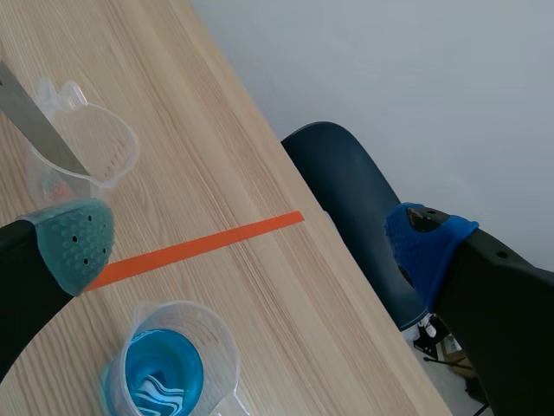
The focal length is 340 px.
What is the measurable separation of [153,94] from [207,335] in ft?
1.27

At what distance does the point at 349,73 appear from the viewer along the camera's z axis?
3.334ft

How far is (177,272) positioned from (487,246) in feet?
1.17

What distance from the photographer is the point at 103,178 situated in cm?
37.8

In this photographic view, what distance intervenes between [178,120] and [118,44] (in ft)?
0.52

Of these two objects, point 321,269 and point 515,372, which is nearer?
point 515,372

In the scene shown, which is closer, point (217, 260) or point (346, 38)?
point (217, 260)

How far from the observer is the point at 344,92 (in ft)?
3.47

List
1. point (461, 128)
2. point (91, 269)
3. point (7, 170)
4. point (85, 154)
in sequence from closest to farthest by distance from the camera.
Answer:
point (91, 269)
point (7, 170)
point (85, 154)
point (461, 128)

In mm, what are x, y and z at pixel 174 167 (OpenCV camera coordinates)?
(-149, -53, 468)

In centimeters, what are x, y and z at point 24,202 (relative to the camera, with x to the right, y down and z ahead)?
(-25.3, -0.4, 32.8)

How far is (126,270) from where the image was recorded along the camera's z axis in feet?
1.16

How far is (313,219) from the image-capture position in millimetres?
594

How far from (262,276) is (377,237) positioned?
0.894ft

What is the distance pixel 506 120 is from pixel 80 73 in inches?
43.65

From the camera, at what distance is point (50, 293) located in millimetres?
84

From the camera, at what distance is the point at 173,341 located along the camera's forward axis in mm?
302

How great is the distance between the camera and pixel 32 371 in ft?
0.87

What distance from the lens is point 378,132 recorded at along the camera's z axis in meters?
1.14

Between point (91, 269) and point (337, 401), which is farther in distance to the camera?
point (337, 401)

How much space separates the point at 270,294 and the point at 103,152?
0.27 meters

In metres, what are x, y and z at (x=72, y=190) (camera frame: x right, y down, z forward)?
(-0.195, -0.015, 0.311)

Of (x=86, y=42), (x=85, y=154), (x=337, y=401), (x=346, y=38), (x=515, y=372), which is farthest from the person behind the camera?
(x=346, y=38)
